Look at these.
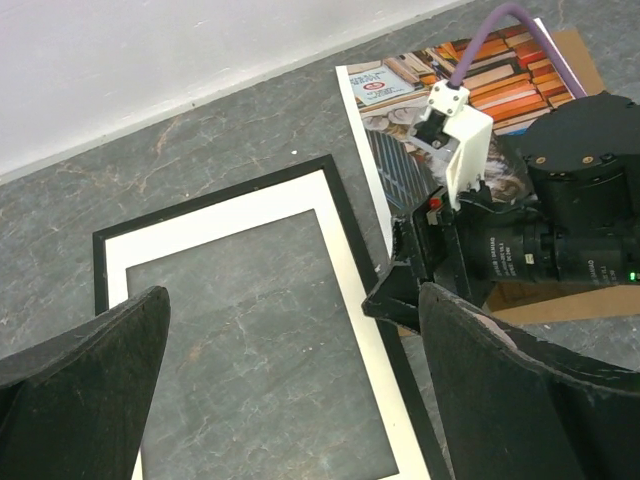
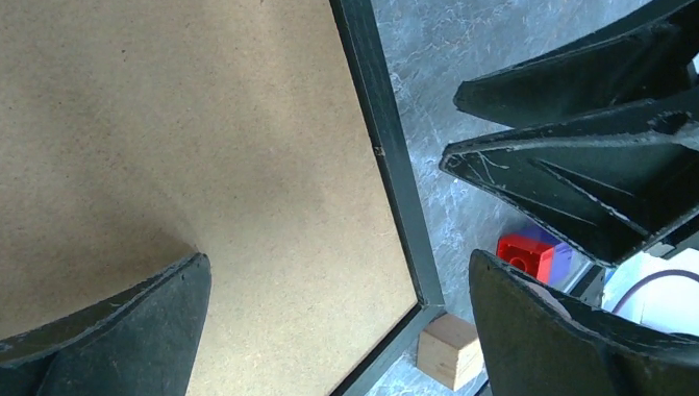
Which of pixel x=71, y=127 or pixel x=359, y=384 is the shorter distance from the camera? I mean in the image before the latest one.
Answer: pixel x=359, y=384
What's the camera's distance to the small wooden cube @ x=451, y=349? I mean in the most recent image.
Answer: ~27 centimeters
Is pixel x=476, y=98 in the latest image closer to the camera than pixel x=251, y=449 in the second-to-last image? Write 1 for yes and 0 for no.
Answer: 1
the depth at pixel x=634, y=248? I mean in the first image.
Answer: ~24 centimeters
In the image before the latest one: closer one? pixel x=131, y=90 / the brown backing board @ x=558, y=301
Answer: the brown backing board @ x=558, y=301
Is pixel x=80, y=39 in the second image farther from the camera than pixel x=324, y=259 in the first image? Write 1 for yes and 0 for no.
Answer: 0
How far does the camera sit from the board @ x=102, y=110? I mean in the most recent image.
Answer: ~13 centimeters
